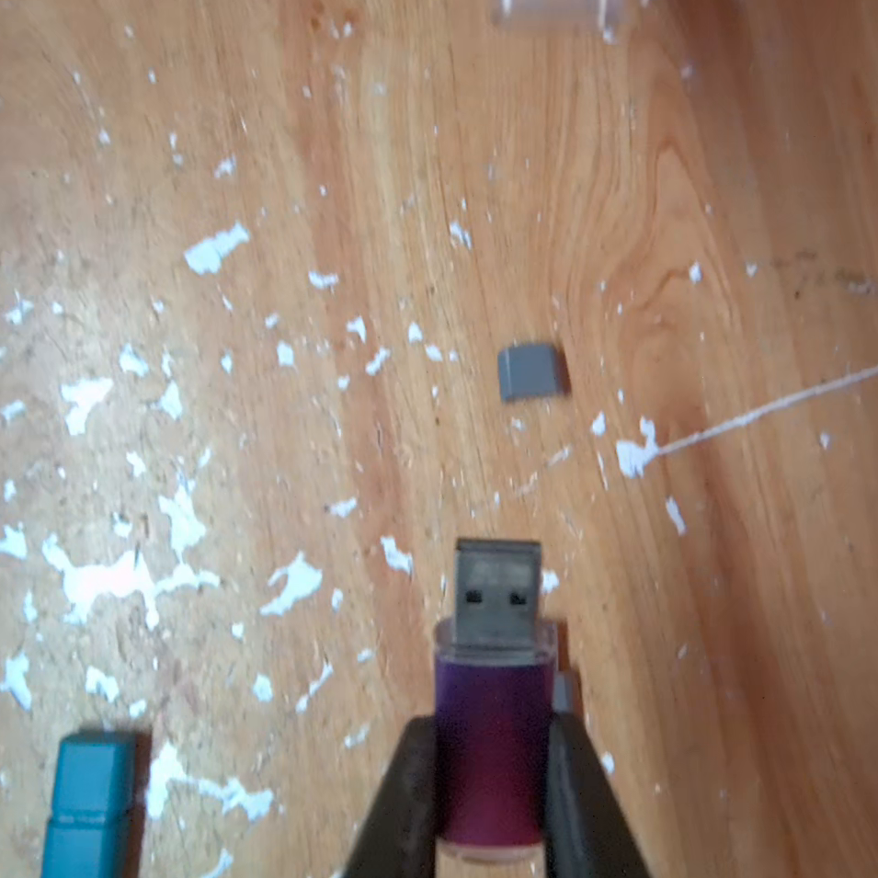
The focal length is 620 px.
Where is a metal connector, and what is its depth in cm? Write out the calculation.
Pixel: (496, 564)
Edges: (456, 599), (538, 602)
Size in the image = sqrt((538 - 456)^2 + (602 - 599)^2) = 82 px
Physical size: about 1.2 cm
Depth = focal length * physical size / size in the image = 620 * 1.2 / 82 = 9.1 cm
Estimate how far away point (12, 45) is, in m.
0.197
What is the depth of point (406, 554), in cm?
18.5
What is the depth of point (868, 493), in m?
0.196
